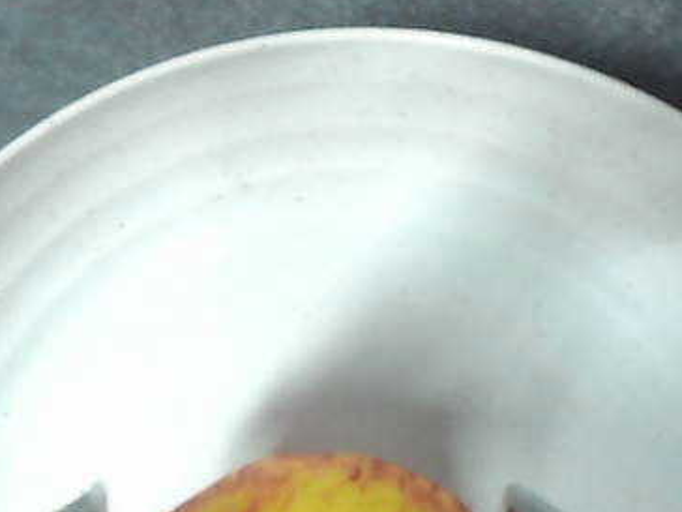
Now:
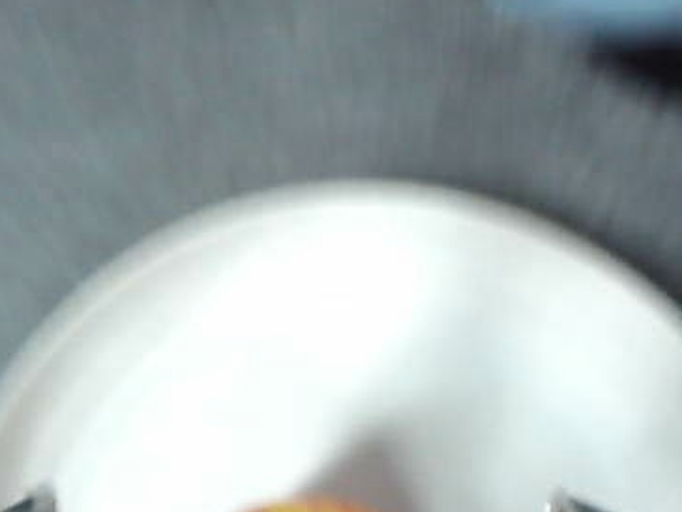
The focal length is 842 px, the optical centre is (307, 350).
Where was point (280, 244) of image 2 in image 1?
[239, 107]
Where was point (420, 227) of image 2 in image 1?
[437, 82]
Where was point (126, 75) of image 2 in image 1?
out of view
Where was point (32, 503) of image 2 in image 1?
on the gripper
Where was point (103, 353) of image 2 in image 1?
[1, 258]
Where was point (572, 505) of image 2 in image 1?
on the gripper
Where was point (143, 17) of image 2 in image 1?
out of view
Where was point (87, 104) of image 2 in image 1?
out of view
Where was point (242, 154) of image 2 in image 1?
out of view
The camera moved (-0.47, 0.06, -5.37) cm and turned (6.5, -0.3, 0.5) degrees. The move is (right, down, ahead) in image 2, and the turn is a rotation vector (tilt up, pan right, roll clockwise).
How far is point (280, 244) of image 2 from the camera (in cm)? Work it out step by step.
Same point in image 1: (239, 107)
Lens distortion: small
With the camera's turn undone = (239, 107) rotated by (-6.5, 0.3, -0.5) degrees = (243, 208)
Disparity in x = 243 − 280 = -37 px
Pixels from centre = 243 − 307 = -64 px
Depth = (focal length × move right − pixels from centre × move ahead) / disparity = (842 × (-0.47) − (-64) × (-5.37)) / (-37) = (-395.74 − 343.68) / (-37) = -739.42 / (-37) = 20.0 cm
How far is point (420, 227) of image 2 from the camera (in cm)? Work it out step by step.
Same point in image 1: (437, 82)
Lens distortion: small
With the camera's turn undone = (437, 82) rotated by (-6.5, 0.3, -0.5) degrees = (436, 183)
Disparity in y = 183 − 227 = -44 px
Pixels from centre = 183 − 350 = -167 px
Depth = (focal length × move down − pixels from centre × move ahead) / disparity = (842 × 0.06 − (-167) × (-5.37)) / (-44) = (50.52 − 896.79) / (-44) = -846.27 / (-44) = 19.2 cm
